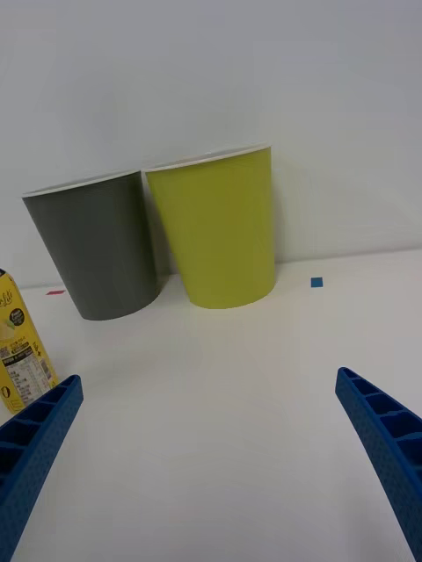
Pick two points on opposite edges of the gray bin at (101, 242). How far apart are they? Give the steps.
Real span: about 16.4 cm
Edges: (52, 259), (149, 237)
Apparent span = sqrt((149 - 52)^2 + (259 - 237)^2) = 99 px
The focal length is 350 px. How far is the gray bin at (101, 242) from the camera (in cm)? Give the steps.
Depth = focal length * real span / apparent span = 350 * 16.4 / 99 = 58.0 cm
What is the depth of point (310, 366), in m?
0.39
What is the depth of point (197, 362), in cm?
44.1
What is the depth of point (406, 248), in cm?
64.4
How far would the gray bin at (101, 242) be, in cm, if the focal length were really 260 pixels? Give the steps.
Depth = focal length * real span / apparent span = 260 * 16.4 / 99 = 43.1 cm
